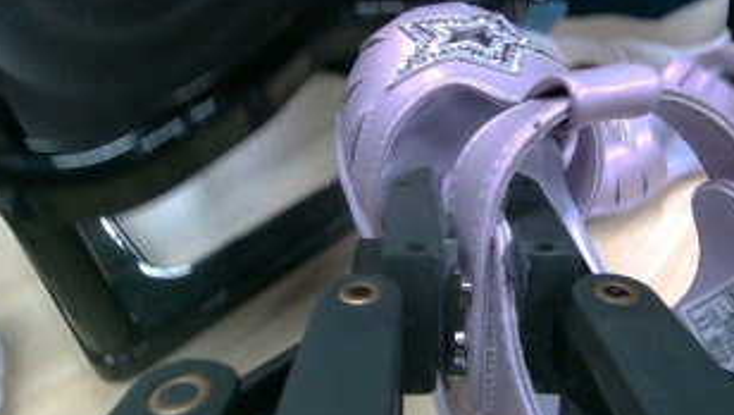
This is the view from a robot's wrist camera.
1. Give me the depth of the point at [496, 373]. Give it in meters. Round it. Reply in plain English.
0.08 m, roughly.
2. How far off is the point at [177, 48] from whoever took this picture, in meters? Round it. Reply in plain English.
Depth: 0.18 m.
3. camera to the point at [382, 277] distance pls
Give it in meters. Round it. Reply in plain English.
Around 0.08 m.
4. Compute the depth of the point at [103, 163] in camera coordinates. Give it in meters. Round it. Reply in plain English.
Roughly 0.15 m from the viewpoint.
5. Work out how far the point at [189, 385] is from the camera's viewpoint. Give it in meters. Round it. Reply in plain English.
0.06 m or so.
